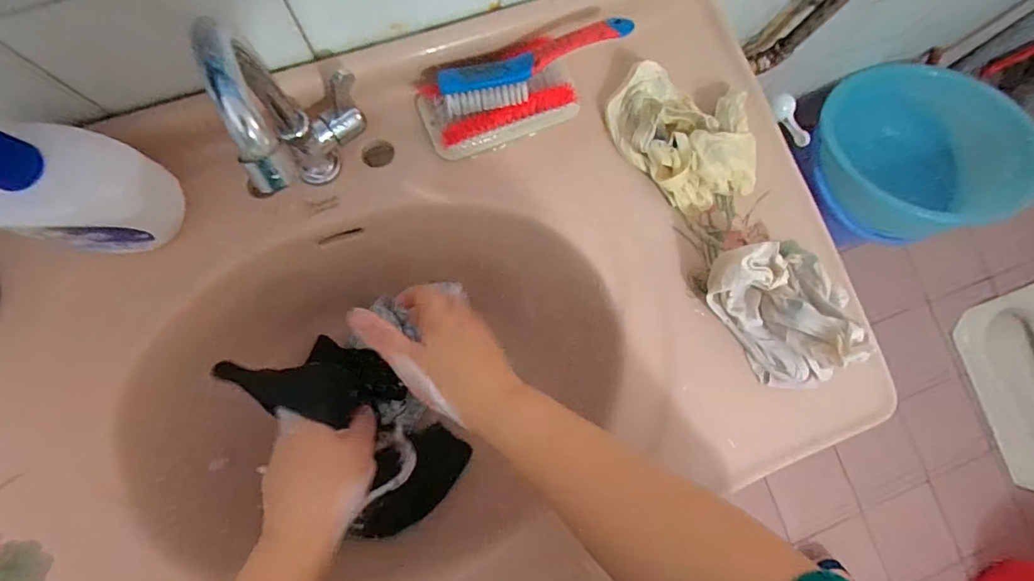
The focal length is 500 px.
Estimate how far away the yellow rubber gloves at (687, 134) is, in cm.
43.1
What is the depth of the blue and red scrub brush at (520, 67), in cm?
39.3
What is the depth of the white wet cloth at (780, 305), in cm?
39.6
